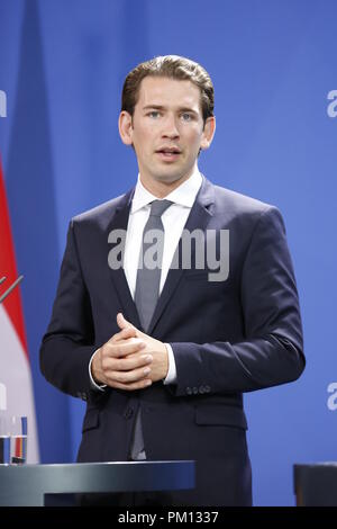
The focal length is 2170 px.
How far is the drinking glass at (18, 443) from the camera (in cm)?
456.2
